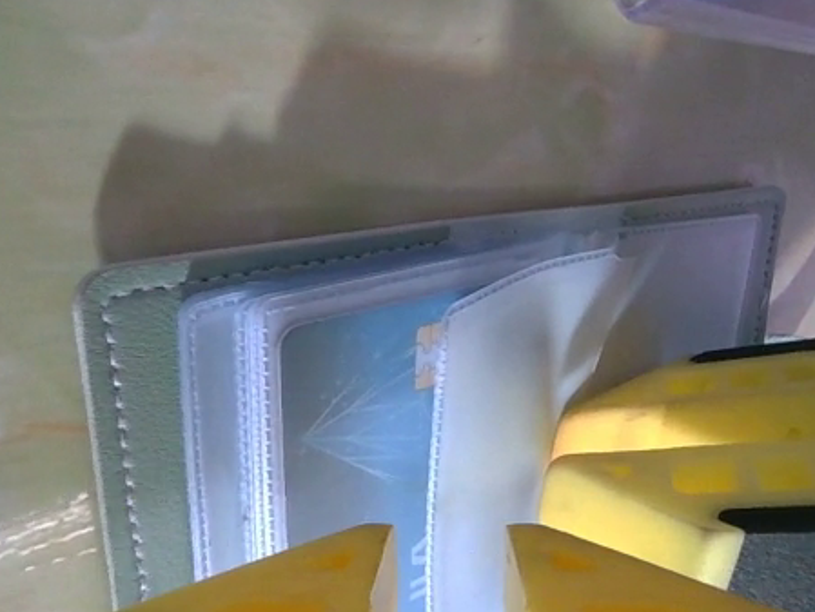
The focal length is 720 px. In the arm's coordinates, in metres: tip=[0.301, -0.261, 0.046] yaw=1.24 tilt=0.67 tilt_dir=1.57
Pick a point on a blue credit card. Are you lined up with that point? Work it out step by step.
Blue credit card: at (342, 420)
Where the gripper would land if it went straight down: (368, 448)
Error right in the image: about -0.004 m
Error up in the image: about 0.007 m
Image right, in the arm's axes = (cos(yaw), sin(yaw)) = (cos(1.24), sin(1.24)) = (0.325, 0.946)
Image up, in the arm's axes = (-sin(yaw), cos(yaw)) = (-0.946, 0.325)
Move = error right * image right + error up * image up = -0.004 * (0.325, 0.946) + 0.007 * (-0.946, 0.325) = (-0.008, -0.002) m
Target = tip + move = (0.301, -0.261) + (-0.008, -0.002) = (0.293, -0.263) m
Length of the move = sqrt((-0.008)^2 + (-0.002)^2) = 0.008 m
Lined up (within 0.02 m)? 0.008 < 0.02, so yes
